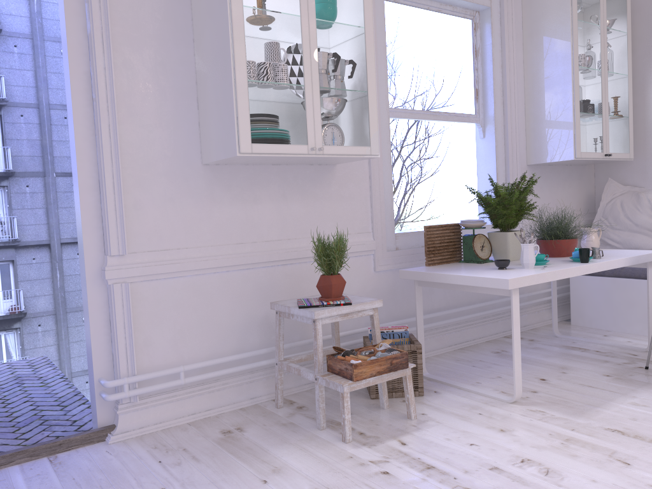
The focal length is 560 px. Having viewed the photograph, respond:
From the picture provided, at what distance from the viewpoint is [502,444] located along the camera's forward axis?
7.45 ft

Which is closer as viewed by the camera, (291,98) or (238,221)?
(291,98)

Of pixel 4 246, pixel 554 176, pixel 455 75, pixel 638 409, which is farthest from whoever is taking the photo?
pixel 4 246

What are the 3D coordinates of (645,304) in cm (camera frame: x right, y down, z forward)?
(218, 41, 385)

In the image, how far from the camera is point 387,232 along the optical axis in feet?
11.6

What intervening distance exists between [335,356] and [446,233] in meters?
1.20

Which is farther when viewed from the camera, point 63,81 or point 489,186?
point 63,81

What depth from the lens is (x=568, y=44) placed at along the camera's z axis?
3.94 m

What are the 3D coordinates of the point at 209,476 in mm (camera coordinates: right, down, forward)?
(-441, 875, 2129)

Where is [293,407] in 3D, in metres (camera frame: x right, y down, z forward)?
(-0.16, 0.82, 2.82)

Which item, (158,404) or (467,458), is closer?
(467,458)

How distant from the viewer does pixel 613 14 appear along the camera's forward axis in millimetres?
4215

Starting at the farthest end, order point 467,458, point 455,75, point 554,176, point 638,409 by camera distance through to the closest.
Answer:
point 554,176 > point 455,75 > point 638,409 > point 467,458

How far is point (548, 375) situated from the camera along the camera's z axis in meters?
3.11

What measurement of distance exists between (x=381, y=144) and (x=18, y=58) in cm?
384

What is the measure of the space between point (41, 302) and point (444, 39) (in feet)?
14.2

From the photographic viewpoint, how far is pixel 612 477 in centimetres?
196

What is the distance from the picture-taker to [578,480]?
1.95 m

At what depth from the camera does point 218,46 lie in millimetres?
2539

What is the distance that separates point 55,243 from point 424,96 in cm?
380

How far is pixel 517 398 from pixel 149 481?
1.70 m

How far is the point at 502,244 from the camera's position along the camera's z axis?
10.8ft

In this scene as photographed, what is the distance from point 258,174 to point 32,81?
357 cm
